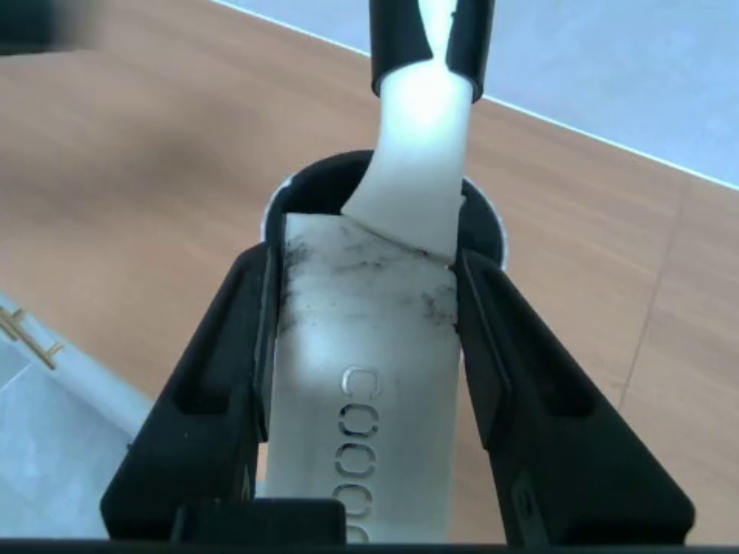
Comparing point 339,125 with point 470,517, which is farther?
point 339,125

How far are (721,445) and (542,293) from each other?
20.2 centimetres

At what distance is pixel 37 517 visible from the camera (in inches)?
42.53

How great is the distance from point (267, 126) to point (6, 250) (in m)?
0.373

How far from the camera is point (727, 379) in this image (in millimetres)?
513

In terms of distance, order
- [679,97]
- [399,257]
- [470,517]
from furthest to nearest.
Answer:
1. [679,97]
2. [470,517]
3. [399,257]

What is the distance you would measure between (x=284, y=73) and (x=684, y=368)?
69.5cm

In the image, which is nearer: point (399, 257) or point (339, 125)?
point (399, 257)

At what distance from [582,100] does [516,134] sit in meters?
0.088

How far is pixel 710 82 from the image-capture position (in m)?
0.584

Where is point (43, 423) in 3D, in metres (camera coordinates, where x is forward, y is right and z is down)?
(1.212, -0.829, 0.375)

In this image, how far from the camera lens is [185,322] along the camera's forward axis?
49.9 centimetres

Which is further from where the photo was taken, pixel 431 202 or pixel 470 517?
pixel 470 517

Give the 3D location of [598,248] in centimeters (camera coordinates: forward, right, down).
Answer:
(61.1, 26.4, -3.3)

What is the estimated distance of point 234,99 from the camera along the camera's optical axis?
770mm

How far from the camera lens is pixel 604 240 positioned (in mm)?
619

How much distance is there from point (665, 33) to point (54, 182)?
2.441 feet

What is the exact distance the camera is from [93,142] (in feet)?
2.231

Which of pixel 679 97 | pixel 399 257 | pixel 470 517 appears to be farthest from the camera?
pixel 679 97

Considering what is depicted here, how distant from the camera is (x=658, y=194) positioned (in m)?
0.658

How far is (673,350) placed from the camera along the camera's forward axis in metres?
0.529

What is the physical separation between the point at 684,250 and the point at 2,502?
1421 millimetres

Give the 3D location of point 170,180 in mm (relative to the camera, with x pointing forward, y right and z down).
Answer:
(637, -261, -125)
